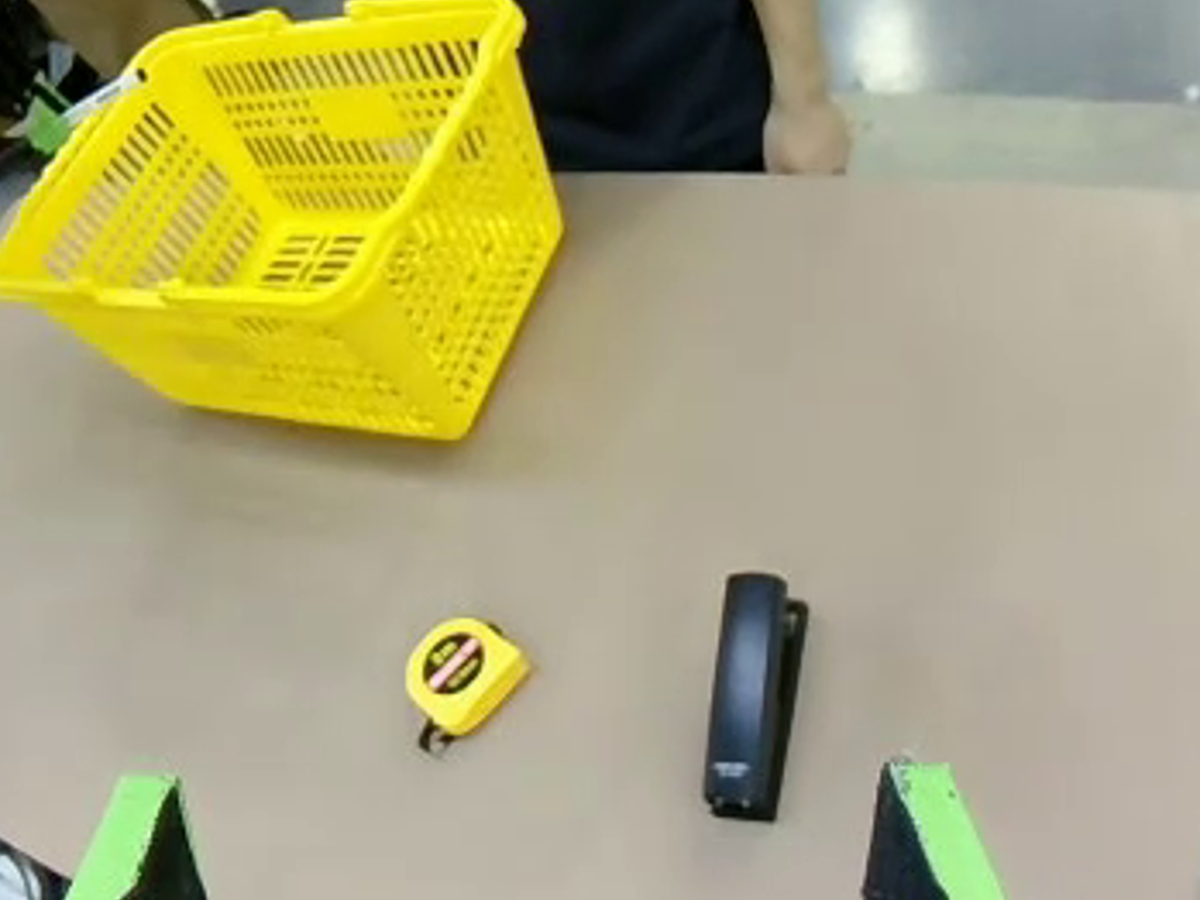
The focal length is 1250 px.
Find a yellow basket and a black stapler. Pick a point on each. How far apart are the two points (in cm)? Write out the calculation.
Yellow basket: pixel (304, 225), depth ≈ 99.5 cm
Black stapler: pixel (765, 626), depth ≈ 58.6 cm
Difference in the image plane ≈ 38.7 cm
Depth difference = 99.5 - 58.6 = 40.9 cm
Distance = √(difference in the image plane² + depth difference²) = √(38.7² + 40.9²) = 56.3 cm
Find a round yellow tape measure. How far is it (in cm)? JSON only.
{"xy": [465, 668], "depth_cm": 67.7}
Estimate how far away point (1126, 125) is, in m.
1.89
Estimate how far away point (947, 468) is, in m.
0.65
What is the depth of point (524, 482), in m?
0.76
